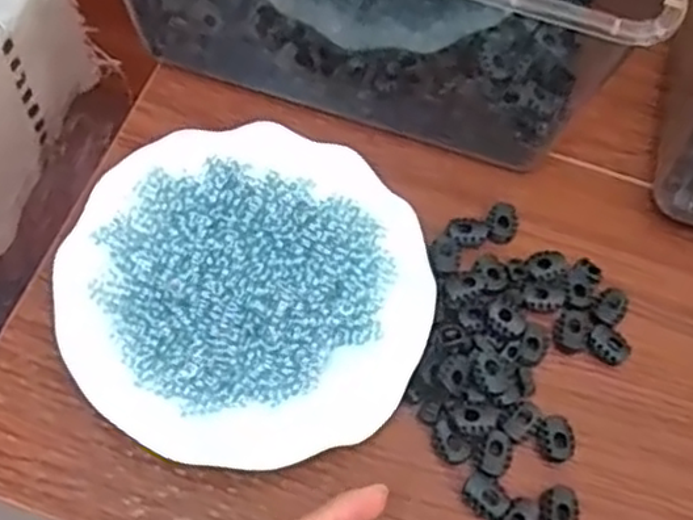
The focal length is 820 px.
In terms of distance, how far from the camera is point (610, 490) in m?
0.41

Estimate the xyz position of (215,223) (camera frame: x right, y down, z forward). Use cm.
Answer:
(-6.8, -1.9, 42.3)

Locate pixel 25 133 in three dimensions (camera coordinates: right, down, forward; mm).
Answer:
(-235, -93, 594)

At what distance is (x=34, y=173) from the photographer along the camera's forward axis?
627 mm

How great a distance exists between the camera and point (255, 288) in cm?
40.7

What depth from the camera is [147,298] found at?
407mm

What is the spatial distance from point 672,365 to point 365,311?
16.6 centimetres

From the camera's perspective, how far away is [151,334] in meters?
0.40

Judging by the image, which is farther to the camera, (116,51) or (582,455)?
(116,51)

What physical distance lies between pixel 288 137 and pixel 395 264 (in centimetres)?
9.6

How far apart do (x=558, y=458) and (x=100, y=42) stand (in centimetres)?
47.3

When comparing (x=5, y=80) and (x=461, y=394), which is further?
(x=5, y=80)

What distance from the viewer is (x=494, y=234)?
45.4 centimetres

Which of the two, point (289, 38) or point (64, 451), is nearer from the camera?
point (64, 451)

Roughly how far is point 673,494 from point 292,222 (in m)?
0.23

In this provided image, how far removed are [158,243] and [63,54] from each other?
266mm

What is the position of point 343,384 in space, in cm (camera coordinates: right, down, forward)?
(-0.2, 6.1, 40.1)

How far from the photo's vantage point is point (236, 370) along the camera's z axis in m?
0.40

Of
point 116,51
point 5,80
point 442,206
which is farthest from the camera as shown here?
point 116,51

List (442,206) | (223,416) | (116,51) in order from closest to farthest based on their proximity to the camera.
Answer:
(223,416) < (442,206) < (116,51)

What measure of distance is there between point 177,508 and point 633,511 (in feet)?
0.73

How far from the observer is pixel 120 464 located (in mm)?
393

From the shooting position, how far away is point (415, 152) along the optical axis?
490 millimetres
